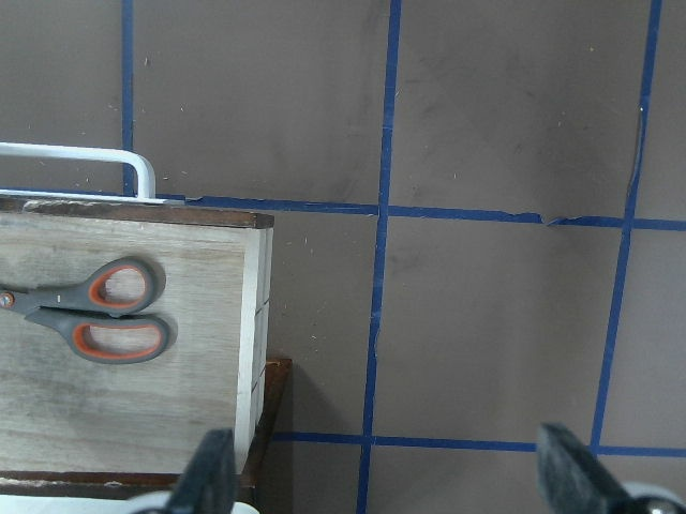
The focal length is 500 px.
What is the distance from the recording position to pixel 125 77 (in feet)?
1.492

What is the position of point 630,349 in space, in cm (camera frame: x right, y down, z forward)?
(28.7, 9.1, 49.7)

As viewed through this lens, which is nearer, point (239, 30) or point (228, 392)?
point (228, 392)

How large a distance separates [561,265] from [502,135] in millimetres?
138

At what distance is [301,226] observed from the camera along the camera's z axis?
477 mm

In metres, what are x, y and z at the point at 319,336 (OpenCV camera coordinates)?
(-0.024, 0.078, 0.495)

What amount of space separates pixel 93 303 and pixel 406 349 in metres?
0.286

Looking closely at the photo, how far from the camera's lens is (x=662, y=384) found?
50.4cm

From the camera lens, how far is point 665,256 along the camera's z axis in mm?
482

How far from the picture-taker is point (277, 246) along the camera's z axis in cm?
48.1

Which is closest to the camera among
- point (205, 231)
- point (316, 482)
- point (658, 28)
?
point (205, 231)

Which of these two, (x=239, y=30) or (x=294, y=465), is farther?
(x=294, y=465)

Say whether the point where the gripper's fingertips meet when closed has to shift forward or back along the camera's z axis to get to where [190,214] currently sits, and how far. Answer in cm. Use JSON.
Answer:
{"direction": "forward", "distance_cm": 13.5}

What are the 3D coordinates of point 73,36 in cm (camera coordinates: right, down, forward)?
(-24.5, -20.1, 44.9)

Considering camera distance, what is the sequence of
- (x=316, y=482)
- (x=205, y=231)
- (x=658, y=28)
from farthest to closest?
(x=316, y=482)
(x=658, y=28)
(x=205, y=231)

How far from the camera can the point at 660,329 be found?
0.494 m

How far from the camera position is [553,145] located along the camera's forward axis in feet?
1.525

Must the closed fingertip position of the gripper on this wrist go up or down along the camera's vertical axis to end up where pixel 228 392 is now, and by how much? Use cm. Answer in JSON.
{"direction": "down", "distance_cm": 4.2}

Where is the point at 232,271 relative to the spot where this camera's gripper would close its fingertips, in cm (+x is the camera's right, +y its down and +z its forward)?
(-9.4, -4.9, 20.2)

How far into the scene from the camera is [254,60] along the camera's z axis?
452 mm

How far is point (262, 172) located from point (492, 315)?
0.263 meters

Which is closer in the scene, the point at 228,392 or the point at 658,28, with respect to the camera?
the point at 228,392

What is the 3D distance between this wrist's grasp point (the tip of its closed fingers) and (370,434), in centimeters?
37.2

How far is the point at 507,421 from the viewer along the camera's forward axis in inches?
20.07

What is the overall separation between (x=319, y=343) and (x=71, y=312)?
0.738 feet

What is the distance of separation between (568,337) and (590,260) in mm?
79

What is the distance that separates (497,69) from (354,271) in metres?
0.229
